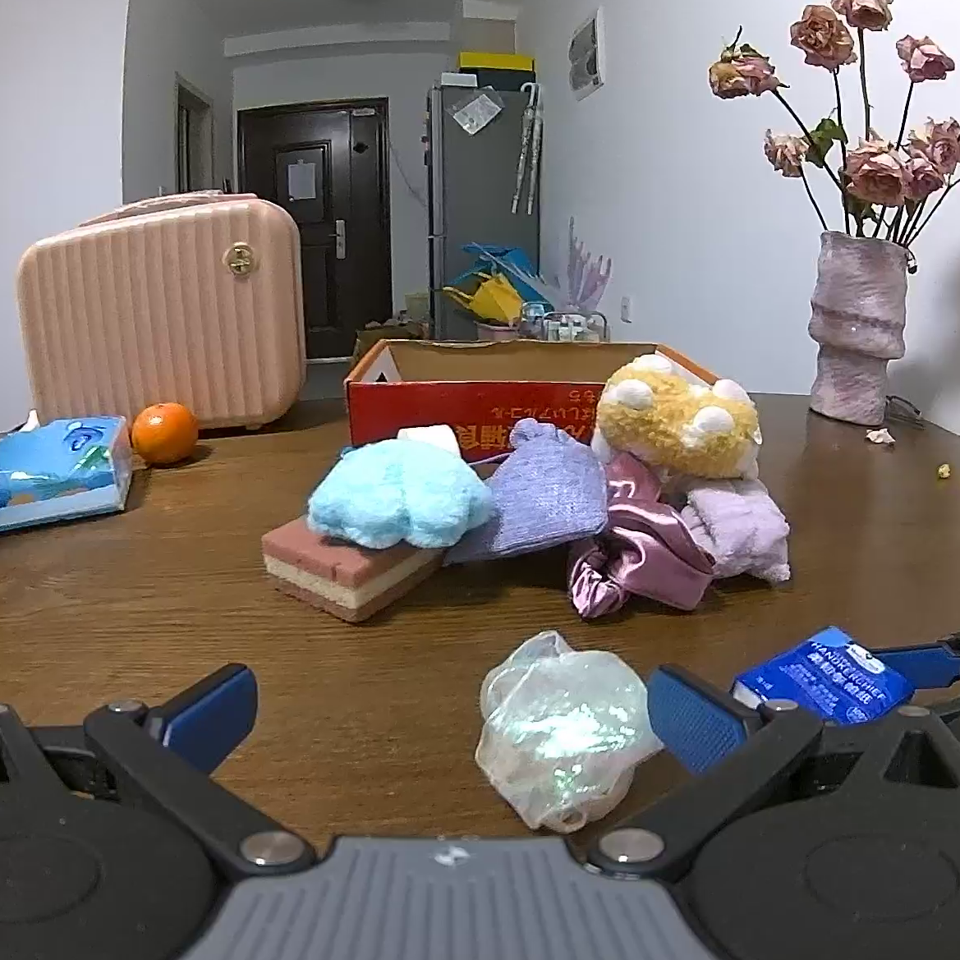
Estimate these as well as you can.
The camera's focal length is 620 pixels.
Looking at this image, is the purple knit cloth @ (x=550, y=493) placed to the right or the left of the blue fluffy toy?

Right.

Which way, closer to the camera or farther from it, must the tissue packet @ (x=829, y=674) be carried to arrive at the blue fluffy toy?

Farther.

For the blue fluffy toy to end up at the yellow plush, does it shift right or left?

Right.

